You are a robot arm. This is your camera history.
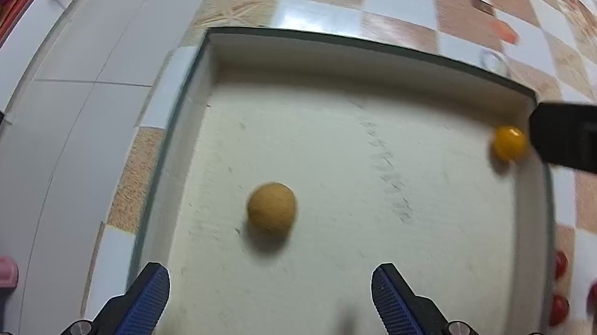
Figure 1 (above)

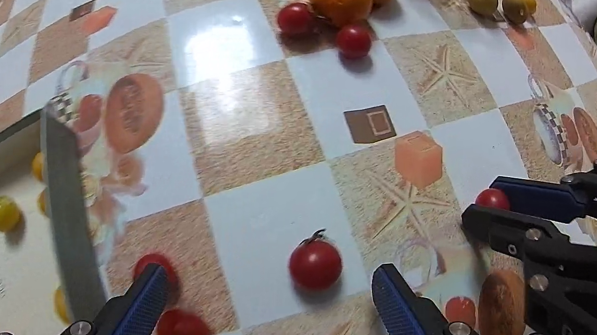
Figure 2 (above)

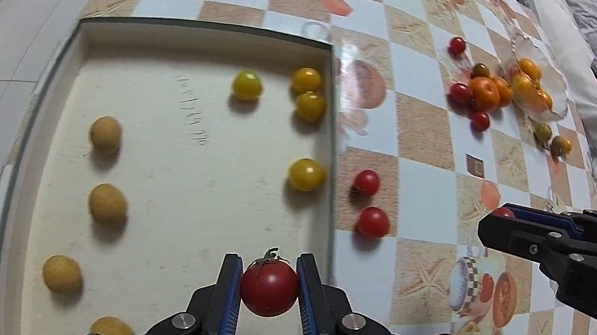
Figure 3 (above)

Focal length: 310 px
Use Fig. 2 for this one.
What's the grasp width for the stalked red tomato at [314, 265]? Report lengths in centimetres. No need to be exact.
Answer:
Something like 2 centimeters.
